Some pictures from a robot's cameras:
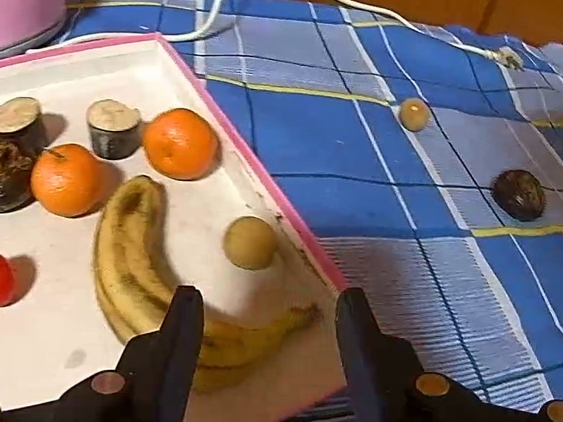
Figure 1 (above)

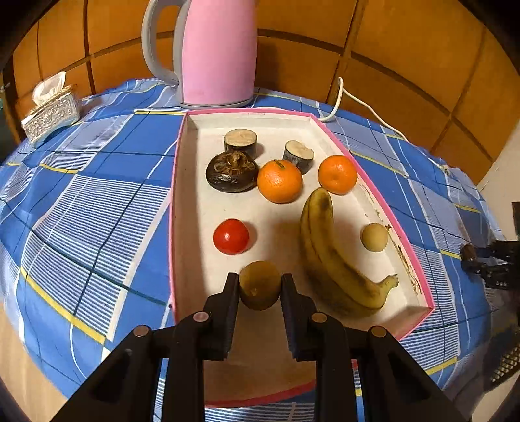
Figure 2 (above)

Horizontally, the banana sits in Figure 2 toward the right.
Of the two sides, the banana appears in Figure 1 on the left.
